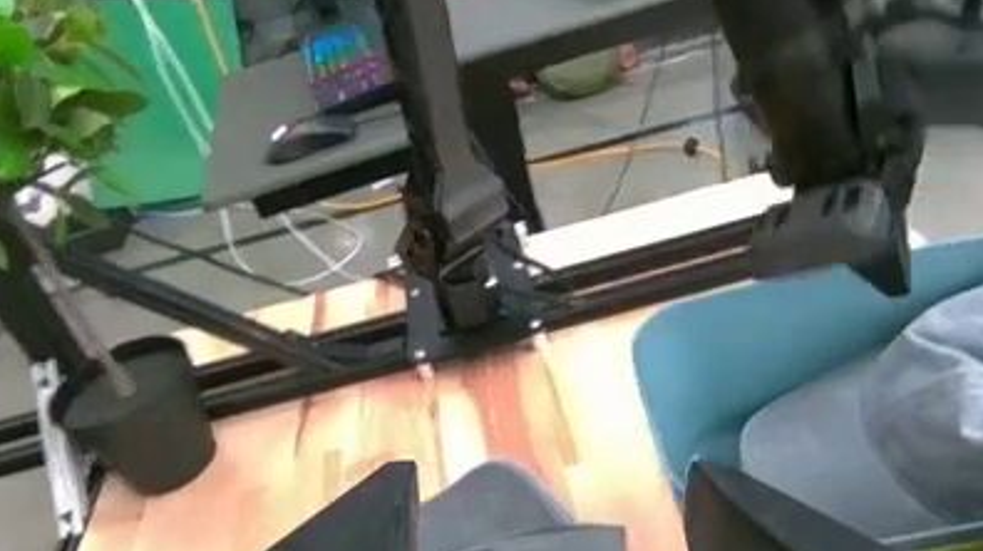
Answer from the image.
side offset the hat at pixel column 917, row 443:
22.8 cm right
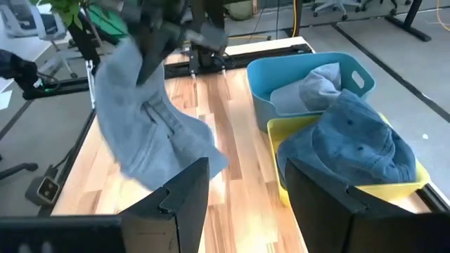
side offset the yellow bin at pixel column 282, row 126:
11.2 cm right
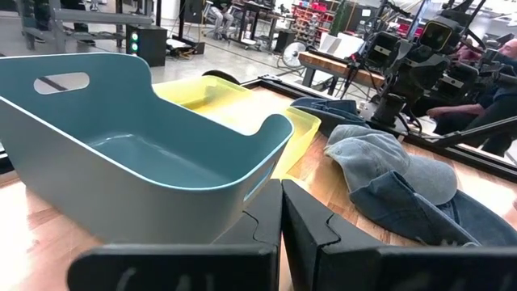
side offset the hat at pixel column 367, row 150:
15.3 cm right
